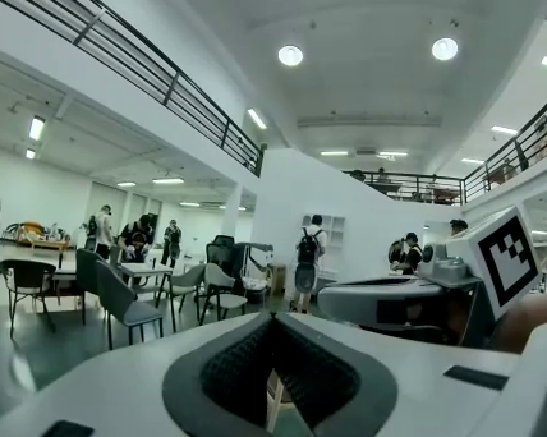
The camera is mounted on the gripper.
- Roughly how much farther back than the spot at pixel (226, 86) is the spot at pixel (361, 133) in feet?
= 10.3
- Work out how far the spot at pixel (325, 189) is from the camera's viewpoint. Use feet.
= 15.2
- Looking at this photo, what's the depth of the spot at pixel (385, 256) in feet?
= 12.8
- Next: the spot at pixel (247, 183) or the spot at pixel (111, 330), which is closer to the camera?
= spot at pixel (111, 330)
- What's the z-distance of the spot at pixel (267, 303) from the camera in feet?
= 12.0
